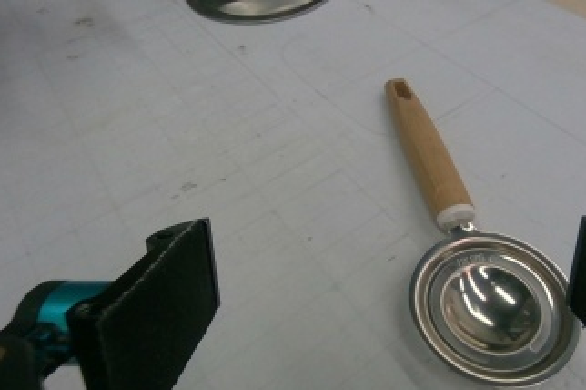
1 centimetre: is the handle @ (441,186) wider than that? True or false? true
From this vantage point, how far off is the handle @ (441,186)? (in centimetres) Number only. 20.5
